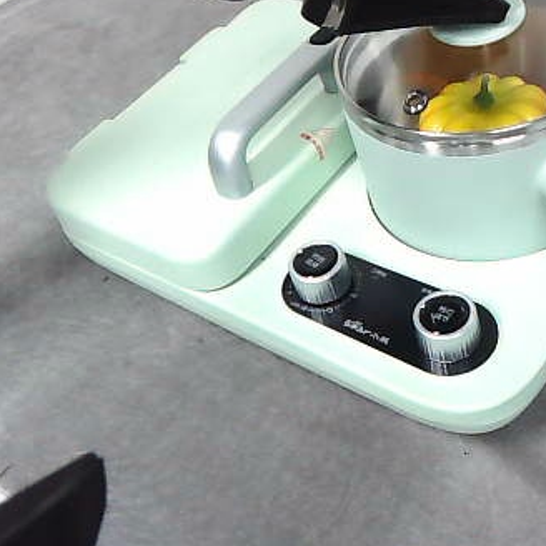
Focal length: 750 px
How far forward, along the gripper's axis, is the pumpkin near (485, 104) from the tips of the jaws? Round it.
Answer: about 13 inches
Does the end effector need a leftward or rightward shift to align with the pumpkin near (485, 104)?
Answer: right
